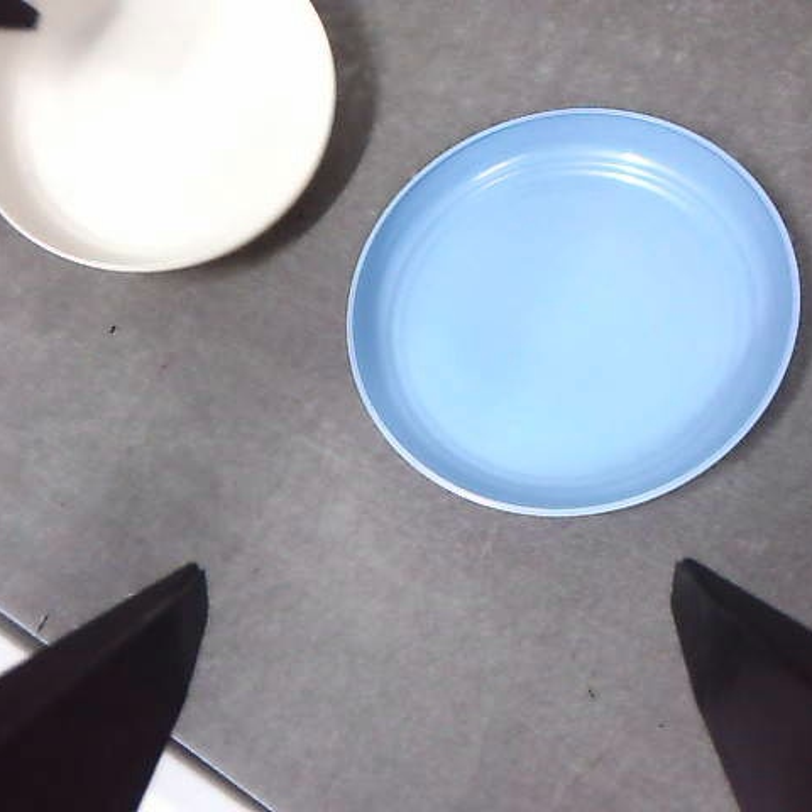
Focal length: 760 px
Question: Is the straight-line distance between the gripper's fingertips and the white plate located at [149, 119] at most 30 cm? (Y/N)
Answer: N

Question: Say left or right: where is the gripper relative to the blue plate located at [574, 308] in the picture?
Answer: left

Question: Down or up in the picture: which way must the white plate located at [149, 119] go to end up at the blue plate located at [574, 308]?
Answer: down

